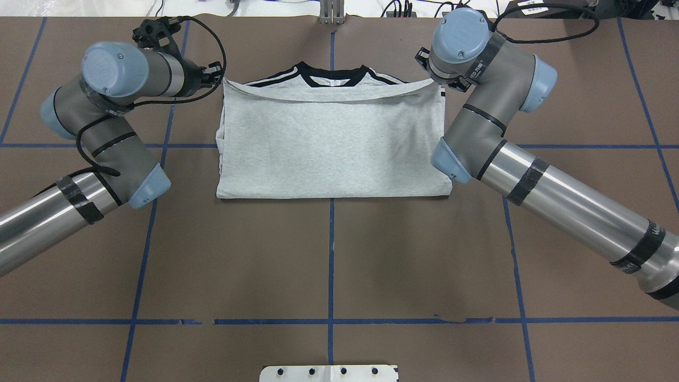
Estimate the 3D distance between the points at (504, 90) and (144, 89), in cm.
54.7
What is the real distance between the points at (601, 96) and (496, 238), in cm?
49.9
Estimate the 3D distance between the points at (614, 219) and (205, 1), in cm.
124.9
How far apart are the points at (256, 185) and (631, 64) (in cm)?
103.5
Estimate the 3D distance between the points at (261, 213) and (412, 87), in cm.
47.7
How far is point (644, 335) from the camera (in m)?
0.760
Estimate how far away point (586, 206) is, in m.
0.510
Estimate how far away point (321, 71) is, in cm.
97.4
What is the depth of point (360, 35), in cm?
102.4
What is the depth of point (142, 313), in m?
0.760
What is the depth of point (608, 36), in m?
1.026
